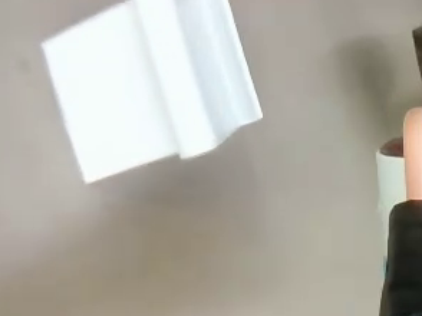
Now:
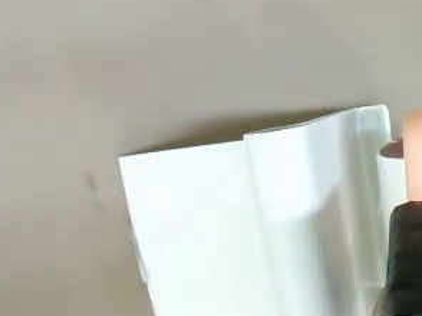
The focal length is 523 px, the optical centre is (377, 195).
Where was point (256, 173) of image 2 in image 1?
[136, 11]
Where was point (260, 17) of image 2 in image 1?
out of view
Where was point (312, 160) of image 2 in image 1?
out of view
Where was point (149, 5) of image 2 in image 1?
out of view
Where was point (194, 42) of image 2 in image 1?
out of view
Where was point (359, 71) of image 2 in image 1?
out of view
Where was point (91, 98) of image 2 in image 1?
[17, 8]
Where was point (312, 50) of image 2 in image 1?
out of view
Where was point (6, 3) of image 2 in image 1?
out of view
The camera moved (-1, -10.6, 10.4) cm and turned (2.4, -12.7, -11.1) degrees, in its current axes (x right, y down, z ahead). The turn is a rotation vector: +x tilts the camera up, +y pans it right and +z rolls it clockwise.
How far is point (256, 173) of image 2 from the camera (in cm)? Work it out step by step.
Same point in image 1: (136, 11)
Lens distortion: too large to triangulate
Estimated depth ≈ 19.2 cm
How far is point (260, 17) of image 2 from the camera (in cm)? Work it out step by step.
Same point in image 1: out of view, so can't triangulate
Estimated depth ≈ 26.3 cm
